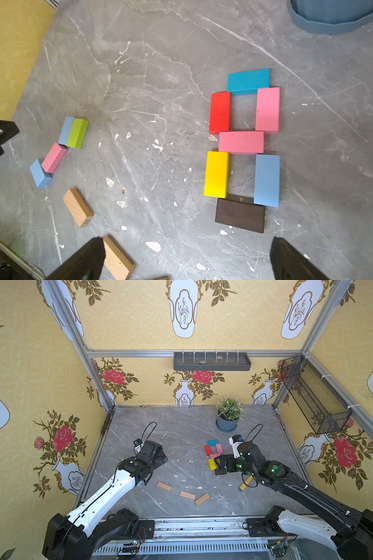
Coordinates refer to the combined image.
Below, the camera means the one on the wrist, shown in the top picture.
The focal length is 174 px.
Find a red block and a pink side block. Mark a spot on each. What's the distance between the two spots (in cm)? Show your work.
Red block: pixel (220, 113), depth ≈ 26.3 cm
Pink side block: pixel (267, 110), depth ≈ 24.0 cm
Gap across the image ≈ 6.1 cm
Depth gap = 26.3 − 24.0 = 2.3 cm
Distance = √(gap across the image² + depth gap²) = √(6.1² + 2.3²) = 6.5 cm
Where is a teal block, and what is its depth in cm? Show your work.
Location: (248, 80)
Opposite edges: (247, 72), (250, 94)
Size in the image = √((250 − 247)² + (94 − 72)²) = 22 px
Actual size ≈ 3.2 cm
Depth = focal length × actual size / size in the image = 174 × 3.2 / 22 = 25.3 cm
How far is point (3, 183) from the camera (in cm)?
43.7
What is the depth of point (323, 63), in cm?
24.3
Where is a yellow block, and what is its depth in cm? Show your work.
Location: (217, 175)
Opposite edges: (206, 173), (228, 175)
Size in the image = √((228 − 206)² + (175 − 173)²) = 22 px
Actual size ≈ 3.0 cm
Depth = focal length × actual size / size in the image = 174 × 3.0 / 22 = 23.7 cm
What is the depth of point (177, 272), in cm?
24.6
